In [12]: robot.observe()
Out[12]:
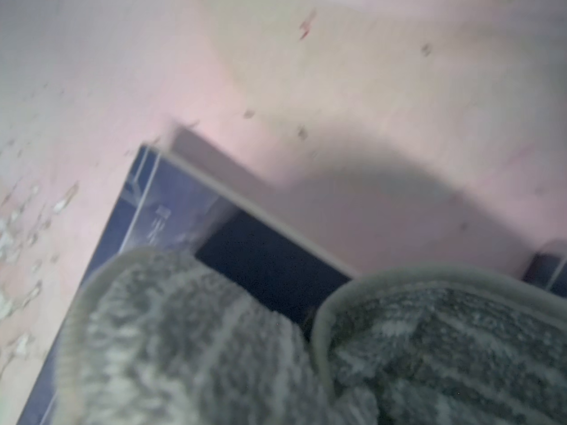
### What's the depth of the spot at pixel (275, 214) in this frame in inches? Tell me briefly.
Around 4.4 inches.

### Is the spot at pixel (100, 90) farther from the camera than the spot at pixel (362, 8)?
Yes

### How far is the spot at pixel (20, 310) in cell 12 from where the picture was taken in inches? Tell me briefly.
About 5.8 inches from the camera.

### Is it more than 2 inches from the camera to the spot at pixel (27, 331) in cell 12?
Yes

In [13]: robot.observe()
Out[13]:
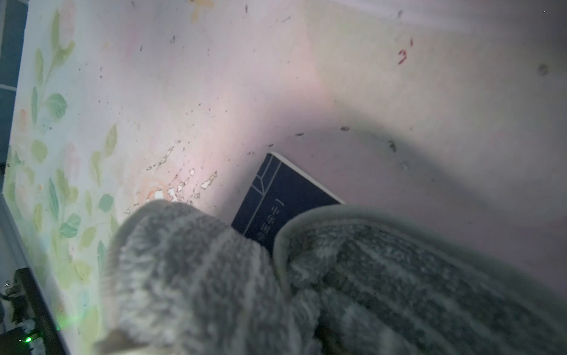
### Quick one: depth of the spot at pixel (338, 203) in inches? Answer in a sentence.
I'd say 3.7 inches.

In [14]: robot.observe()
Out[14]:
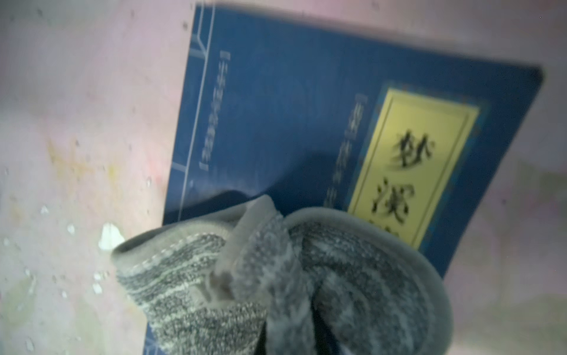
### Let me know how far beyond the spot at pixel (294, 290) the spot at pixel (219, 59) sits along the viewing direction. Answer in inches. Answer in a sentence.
I'd say 1.0 inches.

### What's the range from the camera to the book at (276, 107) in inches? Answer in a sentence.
It's about 3.7 inches away.

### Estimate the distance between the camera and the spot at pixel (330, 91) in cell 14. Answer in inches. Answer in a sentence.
The depth is 3.5 inches.

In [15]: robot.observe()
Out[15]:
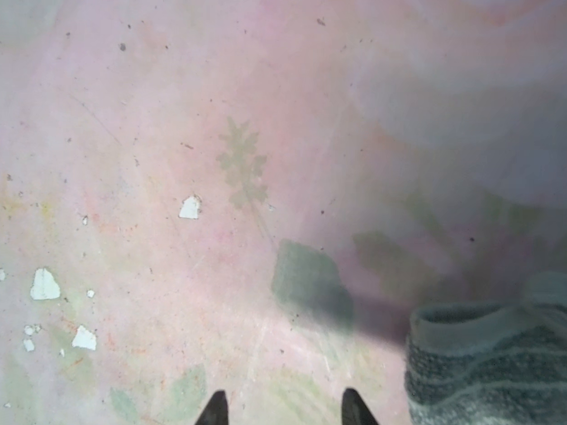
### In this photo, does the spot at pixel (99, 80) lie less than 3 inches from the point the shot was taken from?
No

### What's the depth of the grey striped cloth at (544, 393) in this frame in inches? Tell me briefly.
Looks like 4.0 inches.

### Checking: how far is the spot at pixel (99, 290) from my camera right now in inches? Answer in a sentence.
I'd estimate 6.0 inches.

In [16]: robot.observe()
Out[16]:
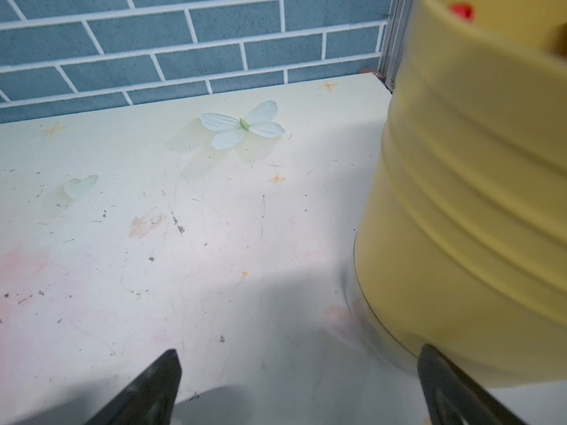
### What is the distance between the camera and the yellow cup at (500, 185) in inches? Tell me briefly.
Approximately 1.9 inches.

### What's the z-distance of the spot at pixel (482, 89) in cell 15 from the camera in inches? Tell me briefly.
Around 4.3 inches.

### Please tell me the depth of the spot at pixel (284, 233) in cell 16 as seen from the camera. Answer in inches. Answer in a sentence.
It's about 8.2 inches away.

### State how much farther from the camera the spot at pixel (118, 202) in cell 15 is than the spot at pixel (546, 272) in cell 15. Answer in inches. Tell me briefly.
By about 1.4 inches.

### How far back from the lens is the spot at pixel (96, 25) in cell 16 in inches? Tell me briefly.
Close to 12.3 inches.

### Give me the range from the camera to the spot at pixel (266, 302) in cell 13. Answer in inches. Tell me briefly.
Estimated at 2.4 inches.

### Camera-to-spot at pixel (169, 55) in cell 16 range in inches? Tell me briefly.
Around 13.6 inches.

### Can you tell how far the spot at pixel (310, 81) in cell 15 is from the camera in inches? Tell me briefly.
Roughly 4.8 inches.

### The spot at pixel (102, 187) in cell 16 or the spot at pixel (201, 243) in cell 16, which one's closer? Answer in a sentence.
The nearer one is the spot at pixel (201, 243) in cell 16.

